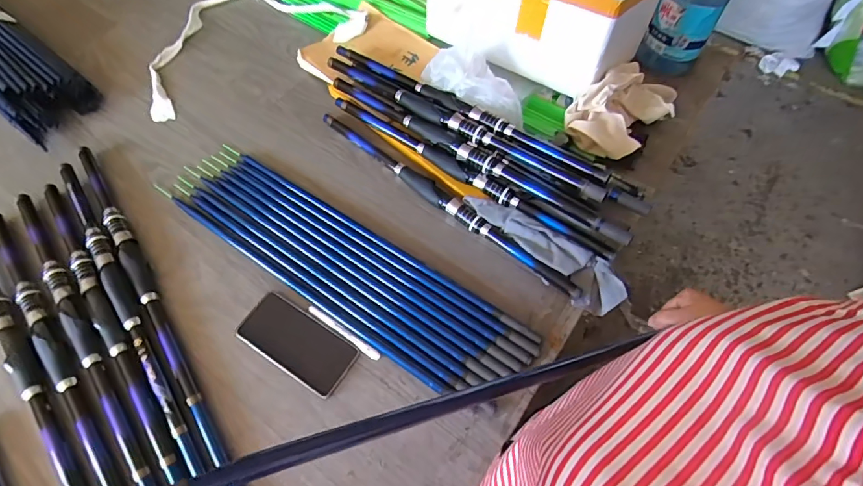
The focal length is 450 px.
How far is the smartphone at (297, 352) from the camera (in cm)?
60.4
